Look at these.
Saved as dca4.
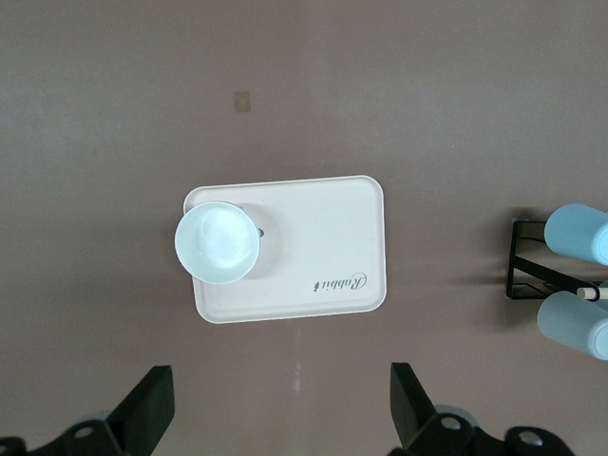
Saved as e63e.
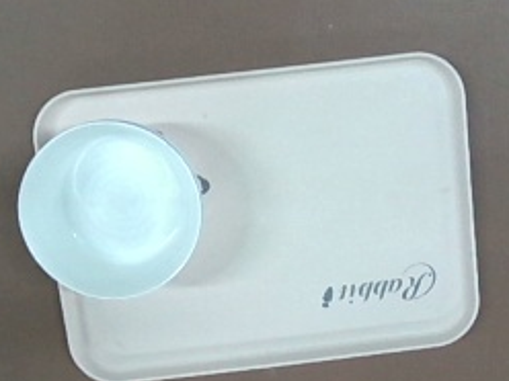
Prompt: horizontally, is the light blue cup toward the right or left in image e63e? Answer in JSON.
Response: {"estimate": "left"}

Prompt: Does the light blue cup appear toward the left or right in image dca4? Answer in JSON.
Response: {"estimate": "right"}

